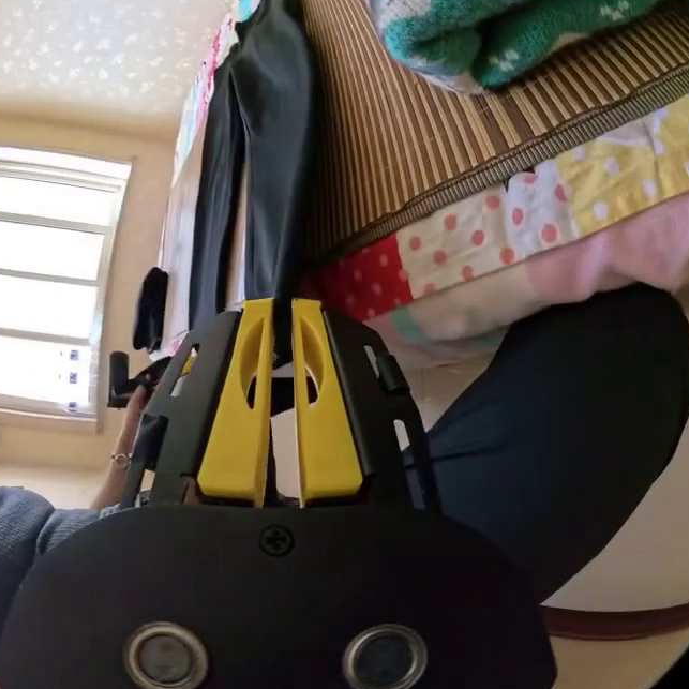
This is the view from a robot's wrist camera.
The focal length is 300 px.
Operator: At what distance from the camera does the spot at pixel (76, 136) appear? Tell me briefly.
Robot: About 1.20 meters.
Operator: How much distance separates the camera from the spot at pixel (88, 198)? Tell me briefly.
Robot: Its depth is about 1.46 meters.
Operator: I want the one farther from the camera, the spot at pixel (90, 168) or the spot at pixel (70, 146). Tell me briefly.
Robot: That's the spot at pixel (90, 168).
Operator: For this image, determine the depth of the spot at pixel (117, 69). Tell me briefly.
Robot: Its depth is about 0.91 meters.
